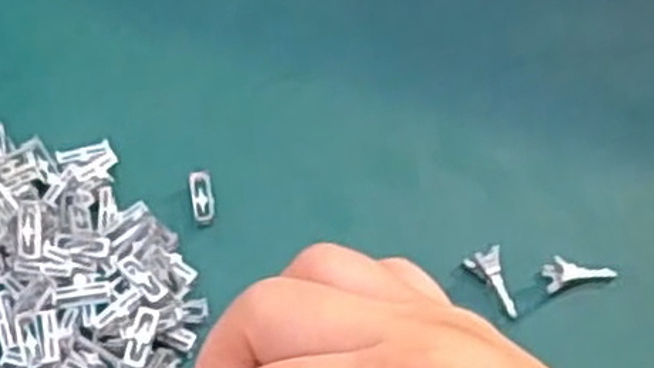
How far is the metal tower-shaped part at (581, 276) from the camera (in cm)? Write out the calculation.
Edge pixels: (544, 289), (617, 272)
Actual span ≈ 2.1 cm
Apparent span = √((617 - 544)² + (289 - 272)²) = 75 px
Focal length ≈ 970 px
Distance from the camera = focal length × actual span / apparent span = 970 × 2.1 / 75 = 27.2 cm
